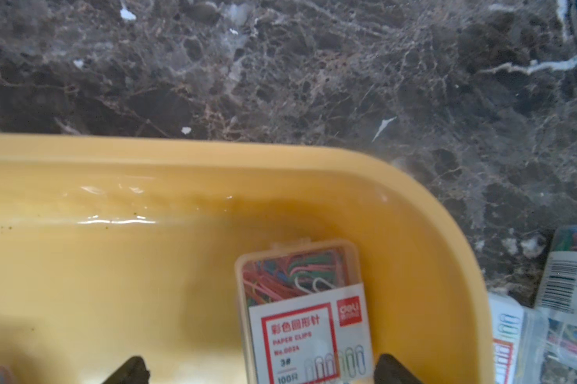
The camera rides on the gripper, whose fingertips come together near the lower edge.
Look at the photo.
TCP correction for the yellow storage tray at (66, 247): left by 9 centimeters and up by 3 centimeters
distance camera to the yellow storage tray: 11 centimeters
